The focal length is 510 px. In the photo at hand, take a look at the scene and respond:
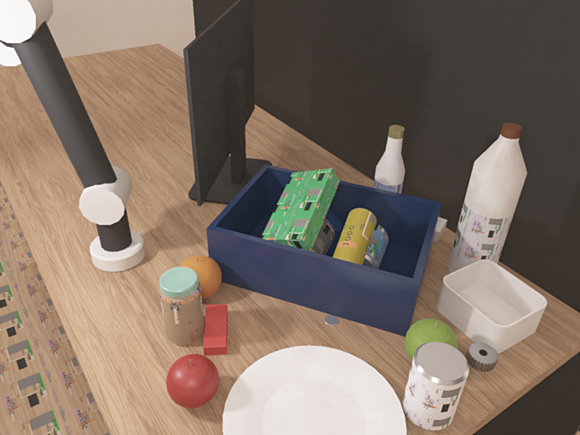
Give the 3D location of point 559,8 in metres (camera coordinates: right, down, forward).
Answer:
(0.510, -0.396, 0.973)

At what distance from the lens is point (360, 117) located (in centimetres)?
154.5

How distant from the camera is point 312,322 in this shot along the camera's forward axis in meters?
0.900

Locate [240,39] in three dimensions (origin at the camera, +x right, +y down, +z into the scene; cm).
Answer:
(-11.6, -41.5, 119.9)

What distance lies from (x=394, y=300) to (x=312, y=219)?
201mm

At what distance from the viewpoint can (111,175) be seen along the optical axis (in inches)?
36.17

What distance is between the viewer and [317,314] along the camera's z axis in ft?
3.011

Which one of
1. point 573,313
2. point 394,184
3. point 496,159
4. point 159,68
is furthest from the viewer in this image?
point 159,68

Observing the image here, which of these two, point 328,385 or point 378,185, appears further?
point 378,185

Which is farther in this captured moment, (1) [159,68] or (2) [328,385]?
(1) [159,68]

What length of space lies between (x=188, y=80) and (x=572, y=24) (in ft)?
2.357

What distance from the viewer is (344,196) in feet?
3.518

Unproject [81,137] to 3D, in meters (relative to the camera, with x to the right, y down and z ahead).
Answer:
(-0.348, -0.134, 0.857)

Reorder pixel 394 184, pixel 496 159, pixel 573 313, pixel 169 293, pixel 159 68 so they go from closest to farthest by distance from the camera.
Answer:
pixel 169 293 → pixel 496 159 → pixel 573 313 → pixel 394 184 → pixel 159 68

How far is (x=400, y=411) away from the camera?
739 mm

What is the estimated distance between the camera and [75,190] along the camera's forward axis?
1236mm

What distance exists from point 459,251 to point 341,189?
264 millimetres

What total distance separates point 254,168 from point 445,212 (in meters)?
0.525

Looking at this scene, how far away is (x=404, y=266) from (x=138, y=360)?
0.530 meters

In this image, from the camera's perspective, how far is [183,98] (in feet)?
5.652

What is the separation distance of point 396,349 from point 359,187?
34.4 centimetres

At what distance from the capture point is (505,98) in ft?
3.688

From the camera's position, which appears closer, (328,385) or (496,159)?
(328,385)
